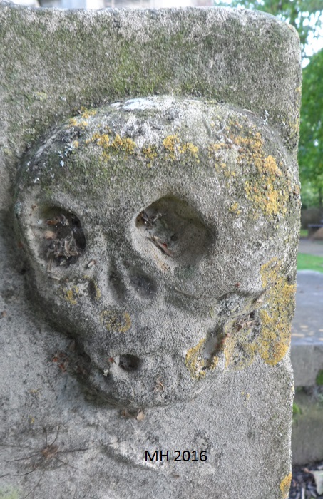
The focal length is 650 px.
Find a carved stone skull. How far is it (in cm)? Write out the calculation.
Pixel: (162, 244)
Endpoints: (135, 100), (190, 395)
Apparent size = √((190 - 135)² + (395 - 100)²) = 300 px
Actual size ≈ 22.0 cm
Depth = focal length × actual size / apparent size = 650 × 22.0 / 300 = 47.7 cm
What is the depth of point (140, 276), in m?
0.484
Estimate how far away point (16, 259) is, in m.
0.497
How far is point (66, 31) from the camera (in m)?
0.471
